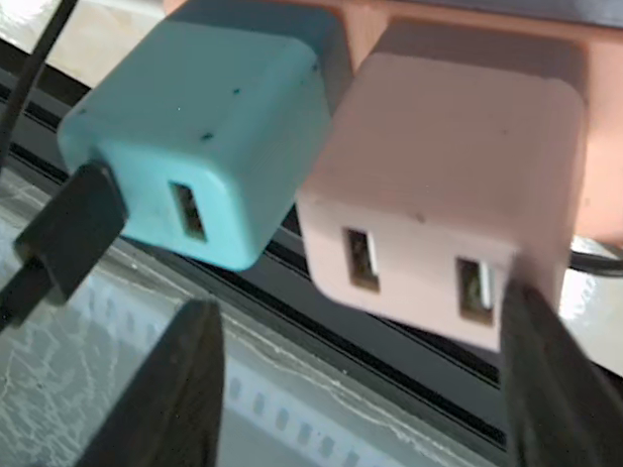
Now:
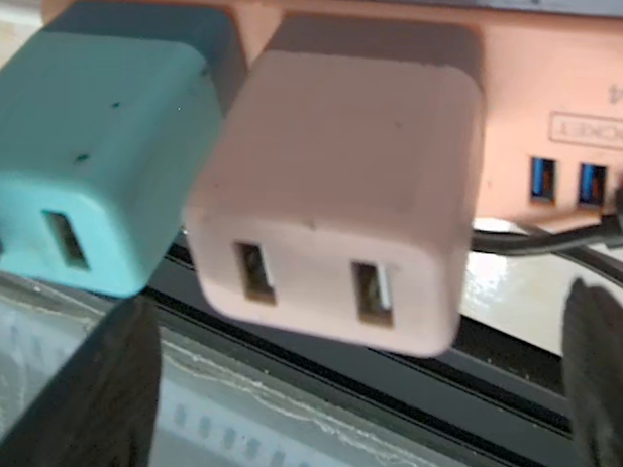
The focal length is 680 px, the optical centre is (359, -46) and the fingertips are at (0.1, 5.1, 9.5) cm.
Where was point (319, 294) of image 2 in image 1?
[422, 286]
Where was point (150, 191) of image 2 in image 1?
[262, 176]
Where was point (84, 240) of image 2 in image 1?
[204, 213]
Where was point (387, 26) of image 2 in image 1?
[492, 36]
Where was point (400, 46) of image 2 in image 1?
[504, 56]
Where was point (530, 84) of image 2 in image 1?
out of view
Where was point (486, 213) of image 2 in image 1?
[582, 231]
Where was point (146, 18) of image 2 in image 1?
[262, 14]
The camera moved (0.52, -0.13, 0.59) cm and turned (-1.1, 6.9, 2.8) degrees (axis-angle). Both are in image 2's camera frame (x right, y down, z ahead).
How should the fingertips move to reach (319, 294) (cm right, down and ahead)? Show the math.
In image 1: (422, 286)
Lens distortion: small
Corrected for the turn = (422, 286) rotated by (1.1, -6.9, -2.8) degrees = (355, 267)
Disparity in x = 355 - 319 = 36 px
Pixels from centre = 355 - 359 = -4 px
Depth = (focal length * move right - pixels from centre * move ahead) / disparity = (680 * 0.52 - (-4) * 0.59) / 36 = (353.6 - (-2.36)) / 36 = 355.96 / 36 = 9.9 cm
Right of the camera ~ -0.6 cm
Down from the camera ~ 4.6 cm
Offset = (right, down, depth) - fingertips = (-0.6, 4.6, 9.9) - (0.1, 5.1, 9.5) = (-0.7, -0.5, 0.4) cm
Is that point where the fingertips would close? maybe
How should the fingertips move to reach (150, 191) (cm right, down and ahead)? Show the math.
In image 1: (262, 176)
Lens distortion: small
Corrected for the turn = (262, 176) rotated by (1.1, -6.9, -2.8) degrees = (188, 173)
Disparity in x = 188 - 150 = 38 px
Pixels from centre = 188 - 359 = -171 px
Depth = (focal length * move right - pixels from centre * move ahead) / disparity = (680 * 0.52 - (-171) * 0.59) / 38 = (353.6 - (-100.89)) / 38 = 454.49 / 38 = 12.0 cm
Right of the camera ~ -3.7 cm
Down from the camera ~ 3.9 cm
Offset = (right, down, depth) - fingertips = (-3.7, 3.9, 12.0) - (0.1, 5.1, 9.5) = (-3.8, -1.2, 2.5) cm
Is that point where the fingertips would close? no
